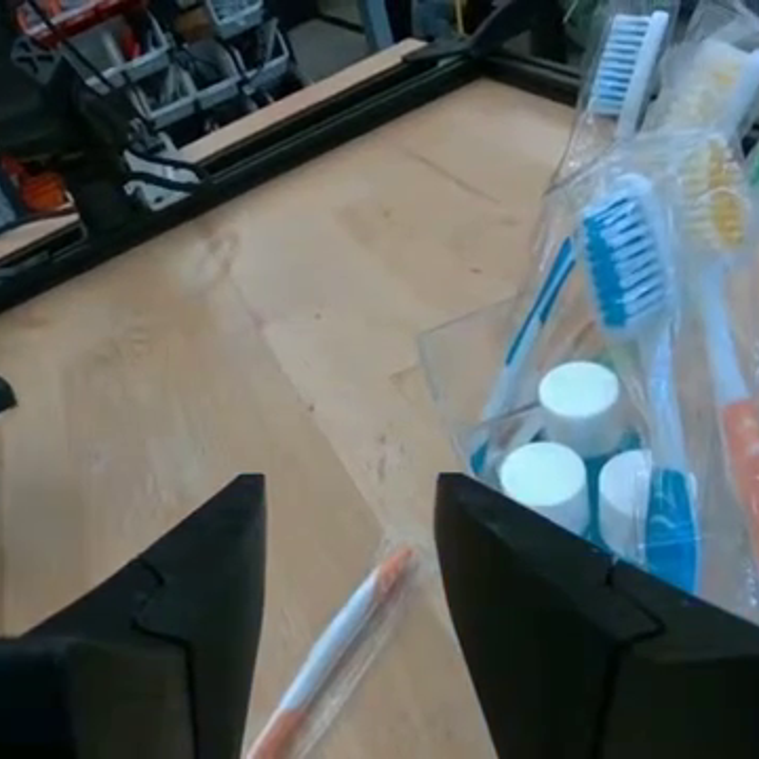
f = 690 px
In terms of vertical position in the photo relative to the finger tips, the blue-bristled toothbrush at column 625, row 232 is further up.
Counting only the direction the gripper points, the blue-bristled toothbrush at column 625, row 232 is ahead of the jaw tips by 5cm.
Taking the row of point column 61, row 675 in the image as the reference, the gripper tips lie above it.
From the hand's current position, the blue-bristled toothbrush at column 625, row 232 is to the right.
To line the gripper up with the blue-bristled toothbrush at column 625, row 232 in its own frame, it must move 4cm up.
